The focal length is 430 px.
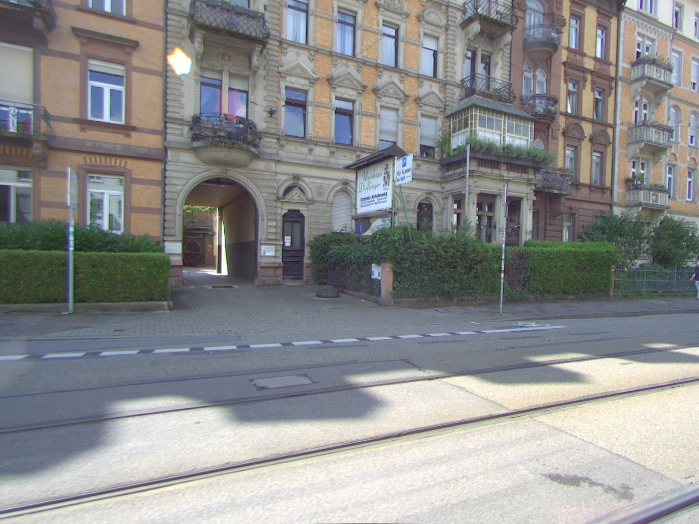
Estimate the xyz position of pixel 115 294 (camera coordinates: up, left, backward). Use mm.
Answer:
(-720, 5428, -10237)

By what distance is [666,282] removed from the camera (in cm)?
1936

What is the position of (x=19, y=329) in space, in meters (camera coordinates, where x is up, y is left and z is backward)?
(-1.15, 5.81, -7.81)

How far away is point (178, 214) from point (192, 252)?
27500 mm

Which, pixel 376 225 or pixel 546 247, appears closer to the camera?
pixel 376 225

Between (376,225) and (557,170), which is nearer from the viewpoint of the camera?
(376,225)

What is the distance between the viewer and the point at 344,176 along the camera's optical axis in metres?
18.6

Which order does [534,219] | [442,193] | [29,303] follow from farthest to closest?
[534,219], [442,193], [29,303]

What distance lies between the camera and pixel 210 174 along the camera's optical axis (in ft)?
54.0

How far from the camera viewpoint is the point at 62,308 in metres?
9.80

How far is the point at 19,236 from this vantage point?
41.5 ft

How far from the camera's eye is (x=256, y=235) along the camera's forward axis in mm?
17292

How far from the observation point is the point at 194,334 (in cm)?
799

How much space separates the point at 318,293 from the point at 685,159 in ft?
101

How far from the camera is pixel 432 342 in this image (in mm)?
7413

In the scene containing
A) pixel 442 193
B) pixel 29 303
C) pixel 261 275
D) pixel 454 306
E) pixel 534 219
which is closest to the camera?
pixel 29 303

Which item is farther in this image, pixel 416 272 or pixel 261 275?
pixel 261 275

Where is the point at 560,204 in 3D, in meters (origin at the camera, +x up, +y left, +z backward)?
(3.08, -11.67, -23.36)

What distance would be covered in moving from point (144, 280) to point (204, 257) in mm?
33685

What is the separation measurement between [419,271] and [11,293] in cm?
1021

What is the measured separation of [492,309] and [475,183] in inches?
345

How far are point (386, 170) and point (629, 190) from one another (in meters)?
21.2

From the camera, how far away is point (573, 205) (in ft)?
82.4
